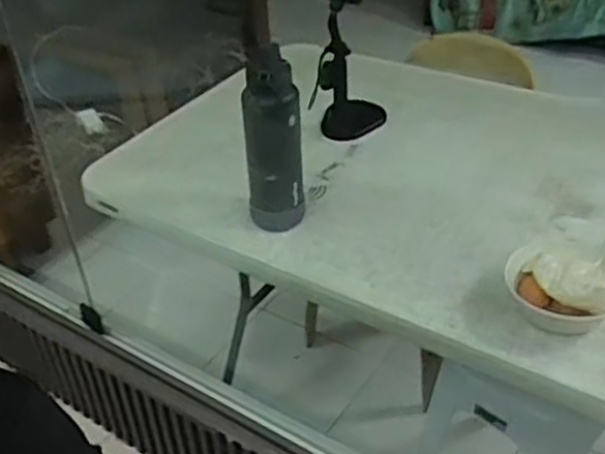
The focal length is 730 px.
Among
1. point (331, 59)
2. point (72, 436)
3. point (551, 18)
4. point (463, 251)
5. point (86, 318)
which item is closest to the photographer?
point (72, 436)

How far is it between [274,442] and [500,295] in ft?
1.753

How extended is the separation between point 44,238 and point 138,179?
113.4cm

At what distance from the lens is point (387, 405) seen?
1.841 meters

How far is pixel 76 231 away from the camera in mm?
2394

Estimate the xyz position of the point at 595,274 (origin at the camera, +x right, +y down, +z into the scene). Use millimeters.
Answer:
(383, 63, 983)

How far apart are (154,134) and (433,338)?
0.664m

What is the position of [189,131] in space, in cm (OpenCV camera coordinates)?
(-21.7, -18.3, 140.1)

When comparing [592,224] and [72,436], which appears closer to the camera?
[72,436]

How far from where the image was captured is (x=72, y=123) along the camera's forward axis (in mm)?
2384

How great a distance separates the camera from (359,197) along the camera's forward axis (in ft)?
4.306

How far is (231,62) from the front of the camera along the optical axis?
2831 mm

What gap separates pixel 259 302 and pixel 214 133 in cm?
65.6

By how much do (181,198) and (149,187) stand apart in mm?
70

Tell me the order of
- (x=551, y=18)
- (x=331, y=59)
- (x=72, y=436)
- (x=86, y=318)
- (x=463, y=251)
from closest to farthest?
(x=72, y=436)
(x=463, y=251)
(x=331, y=59)
(x=86, y=318)
(x=551, y=18)

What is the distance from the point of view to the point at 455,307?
1.059 meters

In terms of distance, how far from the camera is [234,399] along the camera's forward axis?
1.472 m

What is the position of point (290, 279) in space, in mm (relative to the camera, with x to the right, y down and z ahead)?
(-20, 82, 1137)

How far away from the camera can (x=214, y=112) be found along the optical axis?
1.421m

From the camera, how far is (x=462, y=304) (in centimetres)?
107.7

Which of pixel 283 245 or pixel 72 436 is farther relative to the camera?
pixel 283 245

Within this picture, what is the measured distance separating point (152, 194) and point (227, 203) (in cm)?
14.4
